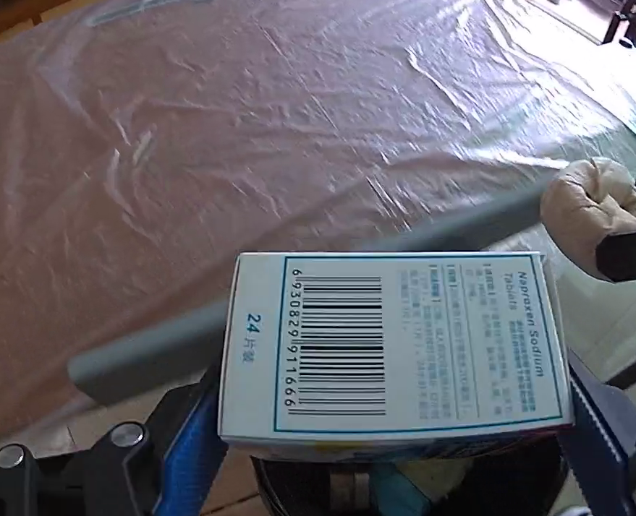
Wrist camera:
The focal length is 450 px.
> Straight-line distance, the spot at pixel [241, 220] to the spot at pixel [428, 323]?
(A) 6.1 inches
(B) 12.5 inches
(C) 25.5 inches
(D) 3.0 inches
A
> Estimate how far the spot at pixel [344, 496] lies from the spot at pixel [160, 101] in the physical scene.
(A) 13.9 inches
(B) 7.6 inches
A
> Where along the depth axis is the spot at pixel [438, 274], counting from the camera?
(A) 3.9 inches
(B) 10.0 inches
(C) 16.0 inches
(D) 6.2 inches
A
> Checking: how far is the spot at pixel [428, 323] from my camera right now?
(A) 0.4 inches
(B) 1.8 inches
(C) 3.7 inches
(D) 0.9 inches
C
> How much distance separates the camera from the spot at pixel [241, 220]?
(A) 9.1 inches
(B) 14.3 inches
A
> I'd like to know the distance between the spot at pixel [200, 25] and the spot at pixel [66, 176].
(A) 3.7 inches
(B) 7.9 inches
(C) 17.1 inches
B
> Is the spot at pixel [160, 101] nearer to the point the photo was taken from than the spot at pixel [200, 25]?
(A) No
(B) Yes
B
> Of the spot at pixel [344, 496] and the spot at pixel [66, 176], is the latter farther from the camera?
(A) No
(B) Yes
A
